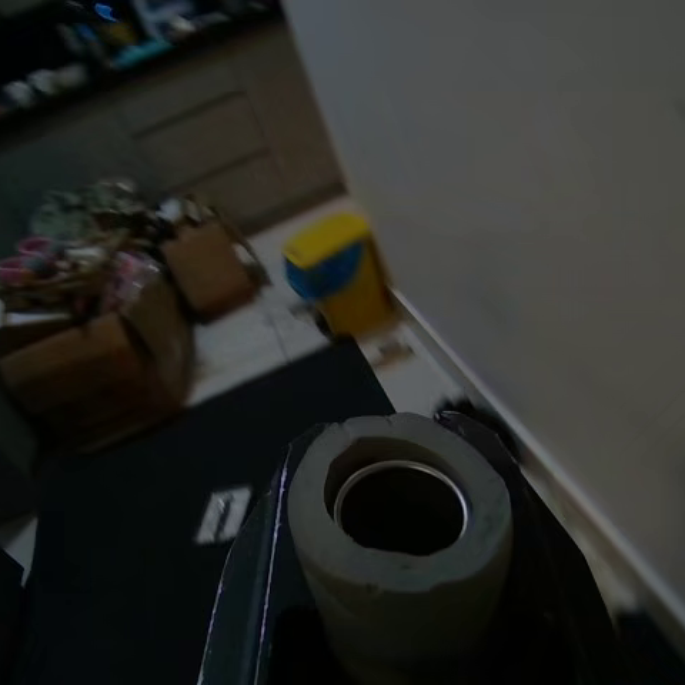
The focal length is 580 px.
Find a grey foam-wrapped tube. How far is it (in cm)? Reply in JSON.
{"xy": [406, 562], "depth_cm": 6.1}
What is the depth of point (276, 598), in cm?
6.5
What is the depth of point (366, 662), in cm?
6.7
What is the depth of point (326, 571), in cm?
6.1
